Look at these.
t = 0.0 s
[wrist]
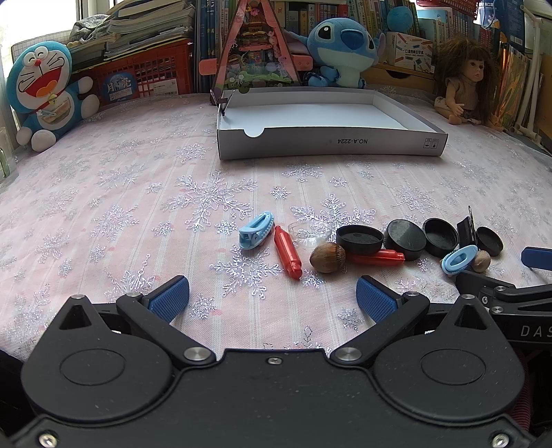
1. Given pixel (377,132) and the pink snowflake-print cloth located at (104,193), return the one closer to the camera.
pink snowflake-print cloth located at (104,193)
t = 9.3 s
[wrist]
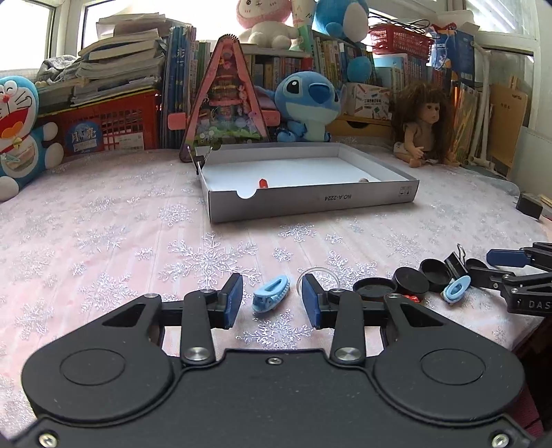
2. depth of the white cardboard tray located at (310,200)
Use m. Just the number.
0.286
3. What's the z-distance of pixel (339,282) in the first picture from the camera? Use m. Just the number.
0.156
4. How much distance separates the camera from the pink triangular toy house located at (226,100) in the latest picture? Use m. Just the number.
0.458
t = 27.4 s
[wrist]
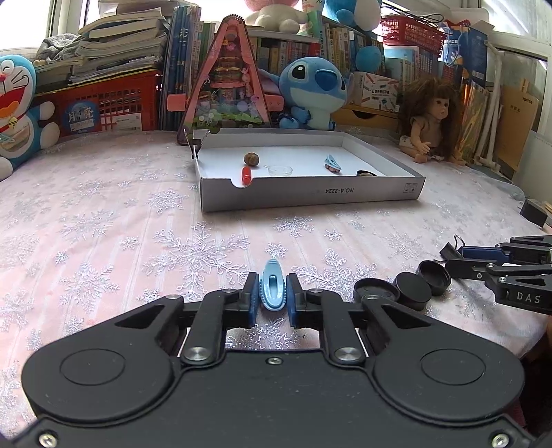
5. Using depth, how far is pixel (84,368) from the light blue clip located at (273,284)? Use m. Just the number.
0.123
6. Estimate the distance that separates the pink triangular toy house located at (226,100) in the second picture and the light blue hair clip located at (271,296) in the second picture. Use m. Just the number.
0.415
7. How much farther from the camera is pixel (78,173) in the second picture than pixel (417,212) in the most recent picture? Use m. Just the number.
0.084
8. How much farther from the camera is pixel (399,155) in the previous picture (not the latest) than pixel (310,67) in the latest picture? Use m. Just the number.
0.169
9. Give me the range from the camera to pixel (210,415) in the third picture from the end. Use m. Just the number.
0.039
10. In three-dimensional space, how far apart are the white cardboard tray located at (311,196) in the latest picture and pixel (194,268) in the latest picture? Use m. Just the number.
0.145
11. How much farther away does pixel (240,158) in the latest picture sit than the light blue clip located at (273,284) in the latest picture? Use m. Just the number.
0.233
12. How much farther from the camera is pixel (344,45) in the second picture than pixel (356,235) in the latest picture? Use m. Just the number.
0.358
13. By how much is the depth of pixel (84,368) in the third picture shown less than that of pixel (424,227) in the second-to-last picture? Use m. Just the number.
0.245
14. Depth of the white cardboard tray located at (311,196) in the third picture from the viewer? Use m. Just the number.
0.271
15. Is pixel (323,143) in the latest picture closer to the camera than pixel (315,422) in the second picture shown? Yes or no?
No
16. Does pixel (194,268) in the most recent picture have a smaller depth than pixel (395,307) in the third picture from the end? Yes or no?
No
